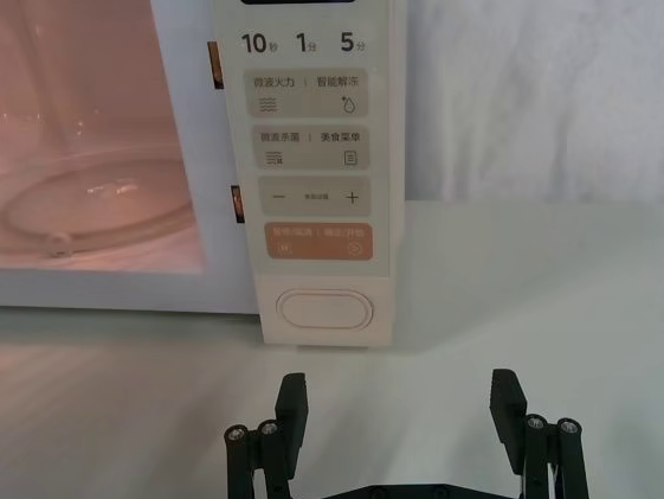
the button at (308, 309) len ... 56 millimetres.
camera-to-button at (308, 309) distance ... 276 millimetres.
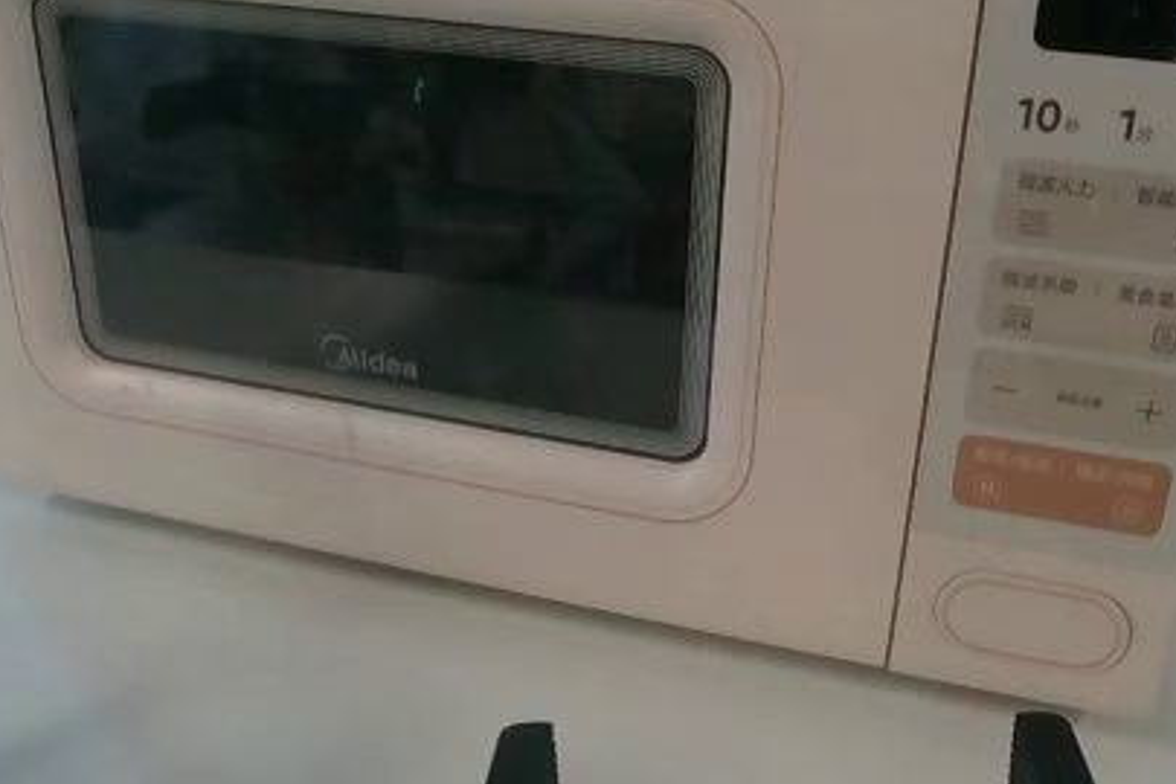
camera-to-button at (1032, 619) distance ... 340 millimetres.
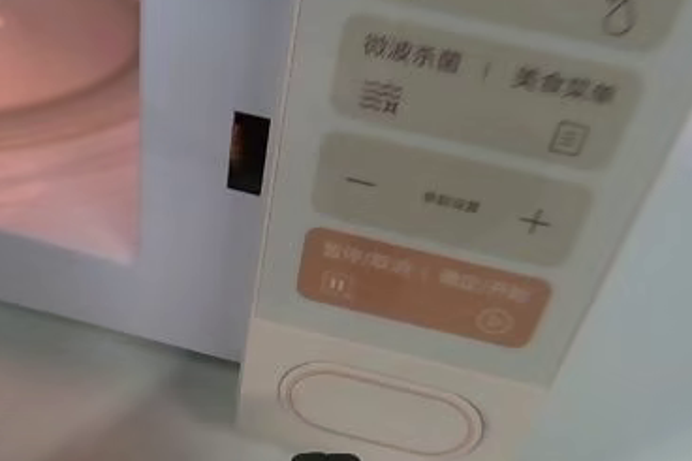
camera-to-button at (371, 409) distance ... 209 millimetres.
